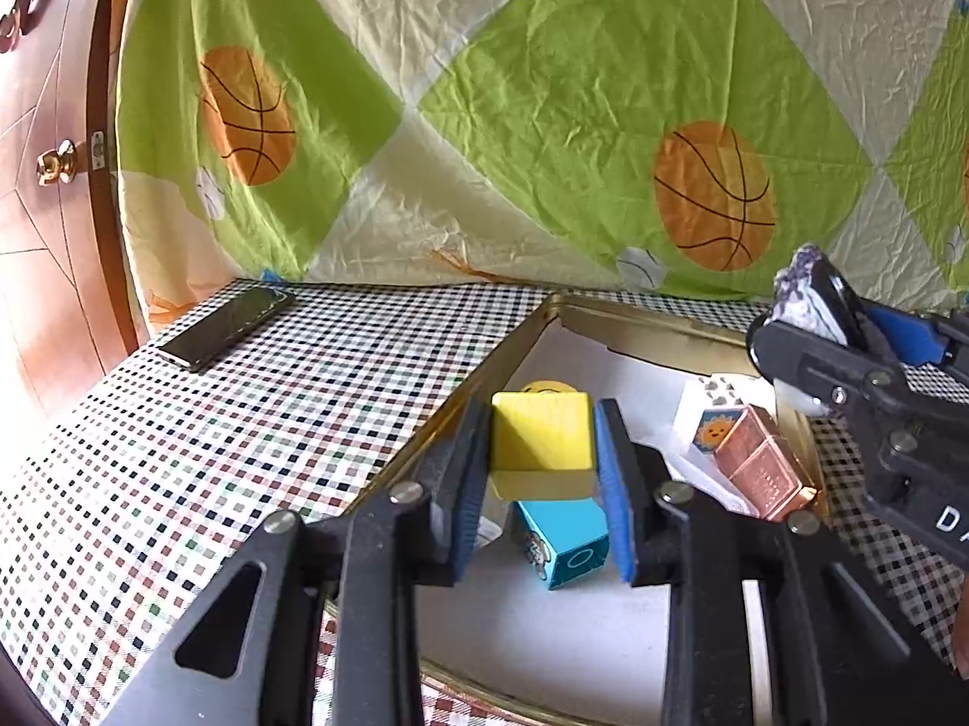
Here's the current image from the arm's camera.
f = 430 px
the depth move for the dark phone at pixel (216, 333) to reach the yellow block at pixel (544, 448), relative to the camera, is closer
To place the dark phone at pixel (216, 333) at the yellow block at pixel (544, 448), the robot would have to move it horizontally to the right in the image.
